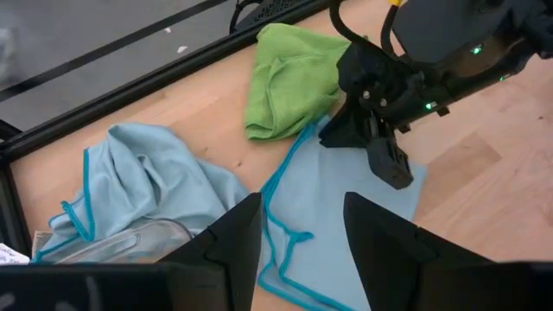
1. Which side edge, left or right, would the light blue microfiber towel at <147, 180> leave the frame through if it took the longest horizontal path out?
right
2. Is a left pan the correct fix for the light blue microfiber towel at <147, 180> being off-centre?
yes
